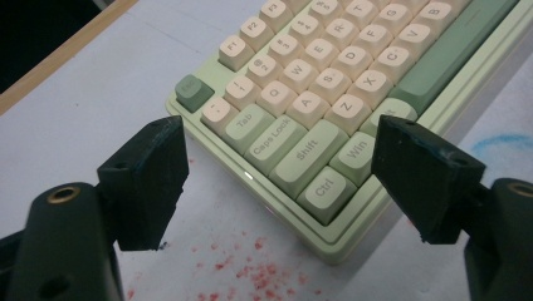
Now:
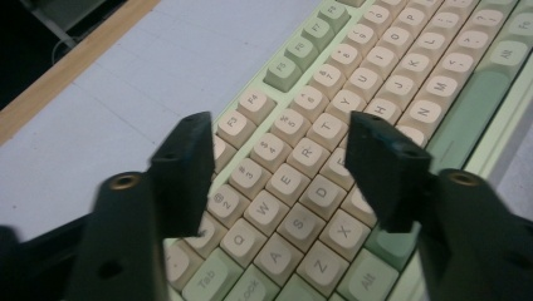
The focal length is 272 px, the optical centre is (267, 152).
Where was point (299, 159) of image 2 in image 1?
[332, 34]
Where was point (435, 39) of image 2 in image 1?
out of view
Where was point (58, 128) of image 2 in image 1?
[113, 47]
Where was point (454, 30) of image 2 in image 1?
out of view
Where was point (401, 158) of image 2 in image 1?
on the gripper
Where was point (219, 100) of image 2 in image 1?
hidden
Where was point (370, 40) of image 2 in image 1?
out of view
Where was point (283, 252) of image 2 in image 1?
[313, 99]
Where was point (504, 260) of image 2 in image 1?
on the gripper
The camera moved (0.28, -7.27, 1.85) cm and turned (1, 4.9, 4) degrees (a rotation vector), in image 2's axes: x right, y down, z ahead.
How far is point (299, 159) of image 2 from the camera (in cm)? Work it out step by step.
Same point in image 1: (332, 34)
Lens distortion: small
With the camera's turn undone = (332, 34) rotated by (-1, -4.9, -4) degrees = (300, 38)
Parallax in y = 38 - 159 = -121 px
Pixels from centre = 38 - 152 = -114 px
Depth = (focal length * move down - pixels from centre * move ahead) / parallax = (272 * (-7.27) - (-114) * 1.85) / (-121) = (-1977.44 - (-210.9)) / (-121) = -1766.54 / (-121) = 14.6 cm
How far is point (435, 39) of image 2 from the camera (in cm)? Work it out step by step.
Same point in image 1: out of view, so can't triangulate
Depth ~ 16.0 cm
